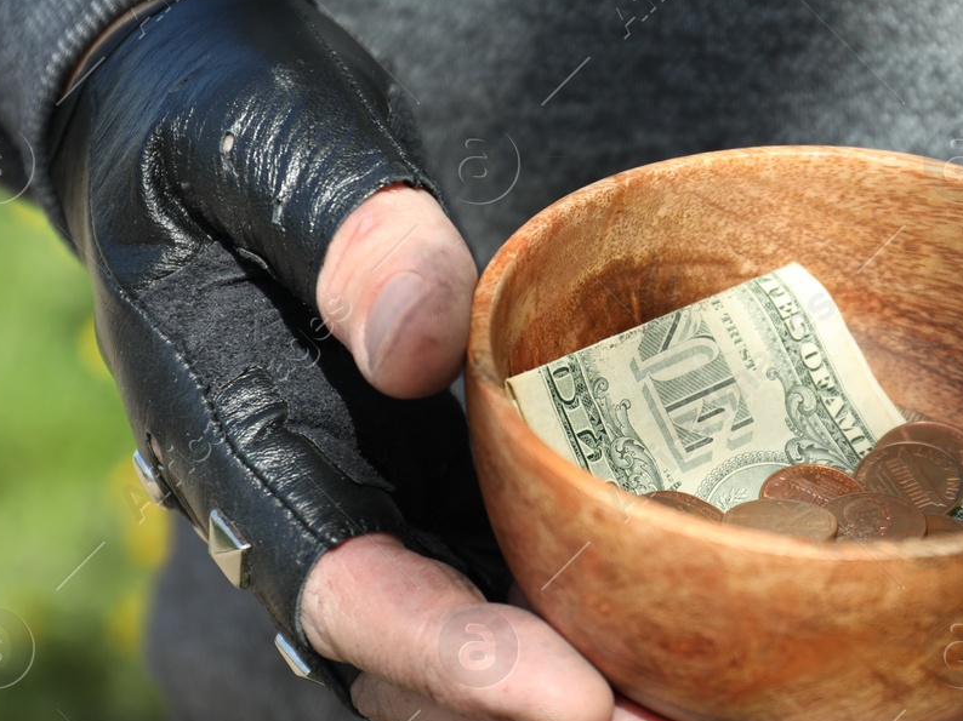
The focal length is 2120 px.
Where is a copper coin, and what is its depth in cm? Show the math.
Position in the image: (785, 519)
Opposite edges: (728, 510), (835, 525)
Apparent size = sqrt((835 - 728)^2 + (525 - 510)^2) = 108 px
Physical size: about 1.8 cm
Distance = focal length * physical size / apparent size = 2120 * 1.8 / 108 = 35.3 cm
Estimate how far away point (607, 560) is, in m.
0.319
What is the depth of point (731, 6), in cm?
39.9
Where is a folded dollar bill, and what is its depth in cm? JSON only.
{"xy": [731, 399], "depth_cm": 40.0}
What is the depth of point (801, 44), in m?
0.401
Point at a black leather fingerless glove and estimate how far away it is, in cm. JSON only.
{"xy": [239, 278], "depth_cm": 36.5}
